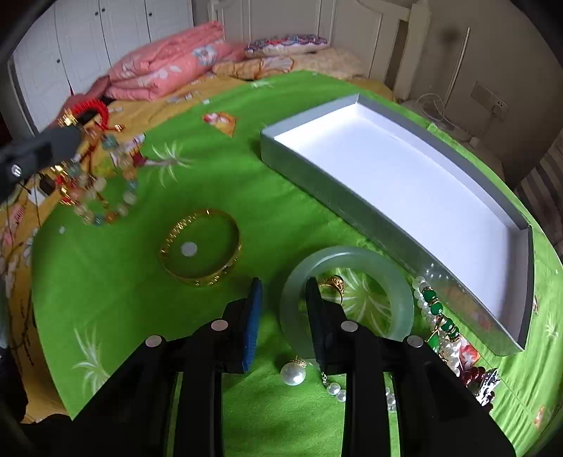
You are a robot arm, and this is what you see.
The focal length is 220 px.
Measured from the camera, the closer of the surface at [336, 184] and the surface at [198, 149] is the surface at [336, 184].
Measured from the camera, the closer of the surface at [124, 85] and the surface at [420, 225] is the surface at [420, 225].
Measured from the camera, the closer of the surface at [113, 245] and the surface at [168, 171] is the surface at [113, 245].
